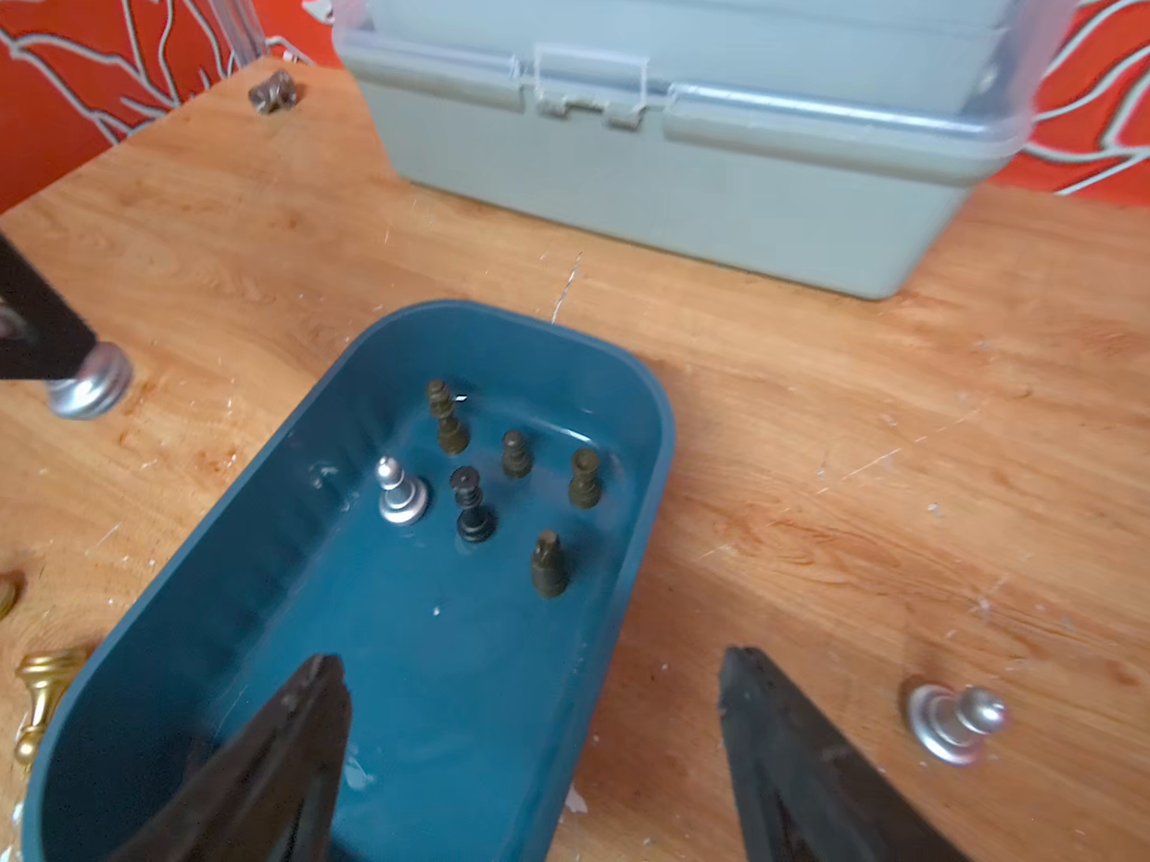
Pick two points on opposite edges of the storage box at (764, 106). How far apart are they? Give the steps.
True size ≈ 40.3 cm
Edge pixels: (369, 106), (1030, 106)
Apparent size = 1030 − 369 = 661 px
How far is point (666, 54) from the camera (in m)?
0.299
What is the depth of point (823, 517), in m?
0.263
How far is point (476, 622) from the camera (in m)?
0.244
